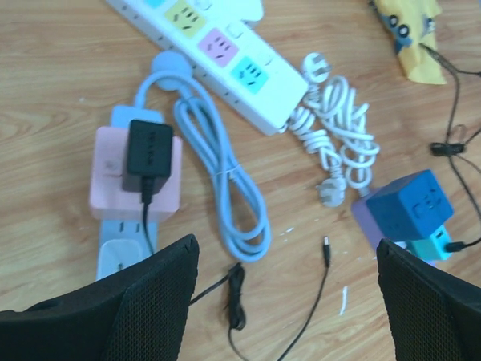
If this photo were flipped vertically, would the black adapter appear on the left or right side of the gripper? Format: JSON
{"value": "left"}
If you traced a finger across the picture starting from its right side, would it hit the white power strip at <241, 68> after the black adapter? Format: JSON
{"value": "no"}
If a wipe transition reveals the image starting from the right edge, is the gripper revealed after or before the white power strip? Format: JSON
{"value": "before"}
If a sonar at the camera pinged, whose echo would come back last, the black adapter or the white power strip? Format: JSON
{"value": "the white power strip"}
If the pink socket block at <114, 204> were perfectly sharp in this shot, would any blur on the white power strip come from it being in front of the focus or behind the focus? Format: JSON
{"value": "behind the focus"}
